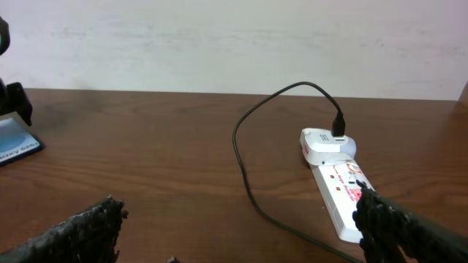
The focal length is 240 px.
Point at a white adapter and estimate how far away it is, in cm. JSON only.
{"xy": [329, 150], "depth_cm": 32.9}
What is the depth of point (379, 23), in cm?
51.1
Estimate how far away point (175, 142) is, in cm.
42.2
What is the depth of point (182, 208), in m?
0.299
